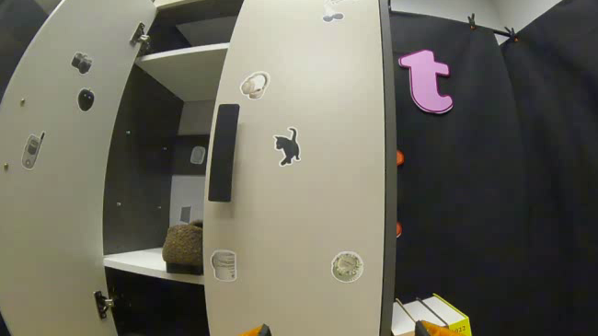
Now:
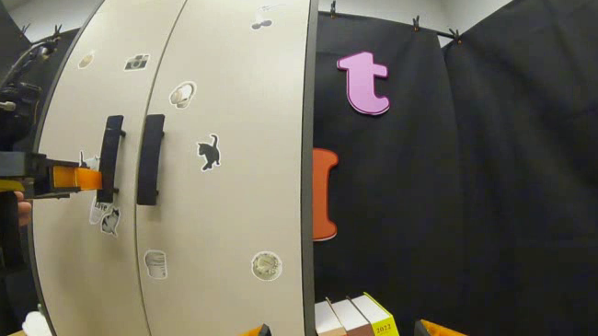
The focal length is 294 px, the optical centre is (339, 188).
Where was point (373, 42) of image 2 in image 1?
[432, 40]
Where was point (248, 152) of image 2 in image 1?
[328, 146]
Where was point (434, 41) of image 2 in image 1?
[492, 40]
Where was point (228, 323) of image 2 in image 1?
[297, 327]
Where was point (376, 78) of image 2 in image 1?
[438, 76]
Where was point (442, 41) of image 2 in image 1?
[499, 40]
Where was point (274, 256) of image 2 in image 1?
[356, 256]
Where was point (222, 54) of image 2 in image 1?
[294, 47]
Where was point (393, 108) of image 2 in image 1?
[456, 107]
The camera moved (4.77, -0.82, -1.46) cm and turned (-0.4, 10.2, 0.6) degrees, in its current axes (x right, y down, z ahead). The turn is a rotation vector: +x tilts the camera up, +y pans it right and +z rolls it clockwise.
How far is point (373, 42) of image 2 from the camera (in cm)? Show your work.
In image 1: (432, 40)
Lens distortion: too large to triangulate
Estimated depth ≈ 109.4 cm
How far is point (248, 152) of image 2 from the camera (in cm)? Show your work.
In image 1: (328, 146)
Lens distortion: too large to triangulate
Estimated depth ≈ 41.6 cm
